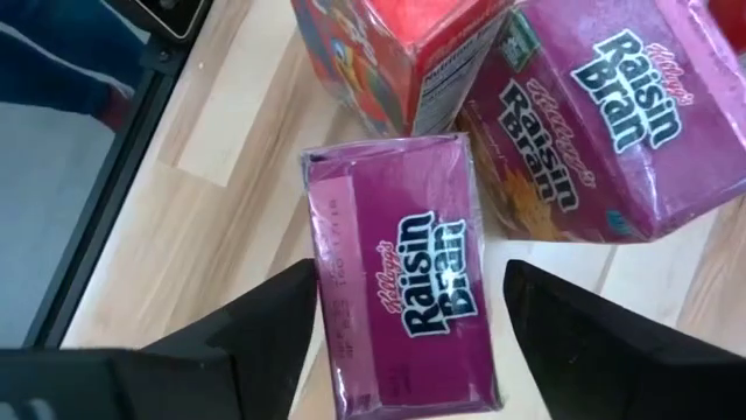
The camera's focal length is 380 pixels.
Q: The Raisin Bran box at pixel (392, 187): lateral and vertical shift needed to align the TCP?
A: left by 0.6 centimetres, then up by 2.8 centimetres
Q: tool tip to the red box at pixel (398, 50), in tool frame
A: left by 0.4 centimetres, then up by 6.0 centimetres, then forward by 1.0 centimetres
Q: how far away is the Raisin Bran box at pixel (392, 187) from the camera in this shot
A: about 9.6 centimetres
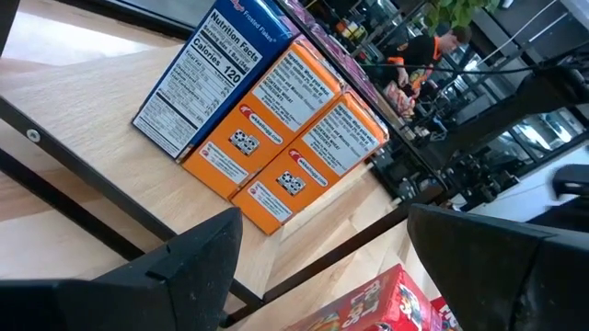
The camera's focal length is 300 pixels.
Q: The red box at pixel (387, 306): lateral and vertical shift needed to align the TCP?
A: right by 3.9 centimetres, then down by 7.1 centimetres
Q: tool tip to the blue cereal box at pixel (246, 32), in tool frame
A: left by 3.7 centimetres, then up by 6.9 centimetres, then forward by 7.6 centimetres
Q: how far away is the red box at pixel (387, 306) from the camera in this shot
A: about 16.0 centimetres
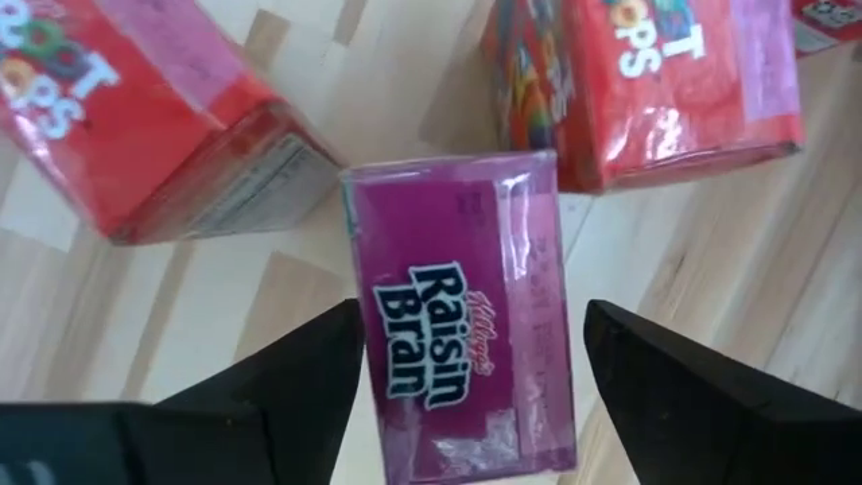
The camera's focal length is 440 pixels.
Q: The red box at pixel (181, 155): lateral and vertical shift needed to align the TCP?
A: left by 5.8 centimetres, then up by 4.3 centimetres
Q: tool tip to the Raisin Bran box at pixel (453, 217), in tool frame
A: left by 0.6 centimetres, then up by 3.1 centimetres, then back by 1.4 centimetres
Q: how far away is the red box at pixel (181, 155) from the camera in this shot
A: about 8.2 centimetres
